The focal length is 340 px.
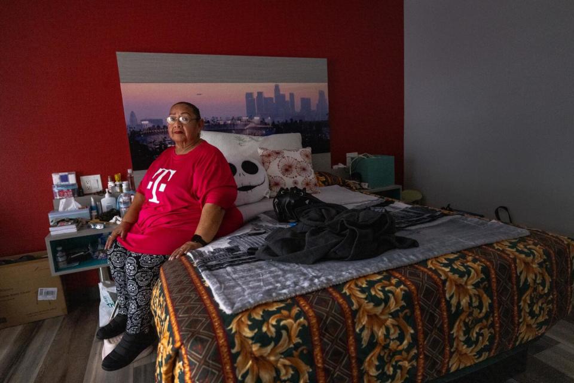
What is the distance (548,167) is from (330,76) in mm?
2006

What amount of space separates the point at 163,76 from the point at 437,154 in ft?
9.06

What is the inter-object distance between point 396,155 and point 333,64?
1.30 metres

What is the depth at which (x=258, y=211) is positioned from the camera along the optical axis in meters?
2.16

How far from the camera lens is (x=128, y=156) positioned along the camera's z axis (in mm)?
2693

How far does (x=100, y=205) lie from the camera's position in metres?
2.53

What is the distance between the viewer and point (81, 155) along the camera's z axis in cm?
255

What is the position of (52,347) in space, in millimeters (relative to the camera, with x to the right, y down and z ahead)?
(-1391, 927, 2025)

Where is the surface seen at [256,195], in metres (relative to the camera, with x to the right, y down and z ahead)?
(-0.21, 0.03, 2.39)

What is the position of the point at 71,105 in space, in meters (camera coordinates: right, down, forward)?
(-1.57, -0.63, 2.49)

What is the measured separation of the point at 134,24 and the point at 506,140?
10.4 feet

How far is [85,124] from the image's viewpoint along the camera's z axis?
2.54 m

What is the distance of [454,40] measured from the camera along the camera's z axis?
128 inches

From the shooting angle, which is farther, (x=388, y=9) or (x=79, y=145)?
(x=388, y=9)

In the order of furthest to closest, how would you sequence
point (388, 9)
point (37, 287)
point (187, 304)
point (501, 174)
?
point (388, 9) → point (501, 174) → point (37, 287) → point (187, 304)

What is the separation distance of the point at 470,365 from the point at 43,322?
259cm

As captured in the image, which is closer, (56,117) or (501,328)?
(501,328)

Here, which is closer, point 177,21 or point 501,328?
point 501,328

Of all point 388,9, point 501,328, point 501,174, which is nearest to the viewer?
point 501,328

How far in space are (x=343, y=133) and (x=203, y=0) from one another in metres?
1.75

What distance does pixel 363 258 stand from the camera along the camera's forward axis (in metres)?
1.32

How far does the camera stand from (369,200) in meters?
2.39

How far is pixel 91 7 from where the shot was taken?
8.09ft
